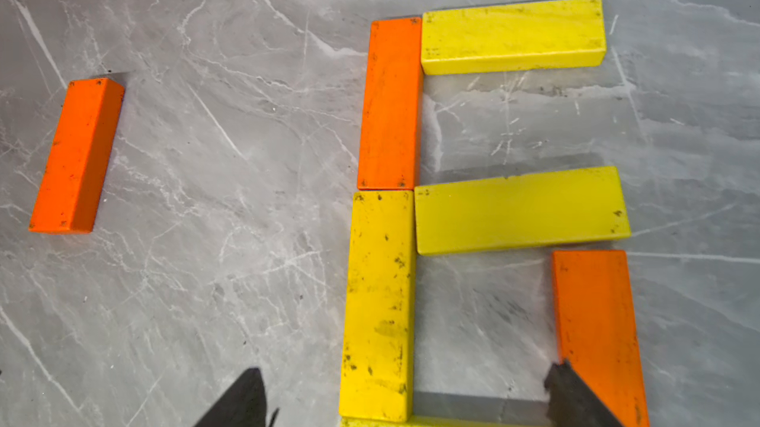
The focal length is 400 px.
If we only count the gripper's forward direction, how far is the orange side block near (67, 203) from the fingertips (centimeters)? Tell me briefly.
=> That'd be 12.9 cm.
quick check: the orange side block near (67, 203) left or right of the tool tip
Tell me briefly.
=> left
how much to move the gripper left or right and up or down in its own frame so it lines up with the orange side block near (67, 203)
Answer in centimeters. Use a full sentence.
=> It's 19.6 cm to the left and 3.3 cm down in the gripper's frame.
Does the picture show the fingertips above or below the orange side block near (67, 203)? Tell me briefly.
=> The fingertips appear below the orange side block near (67, 203) in the picture.
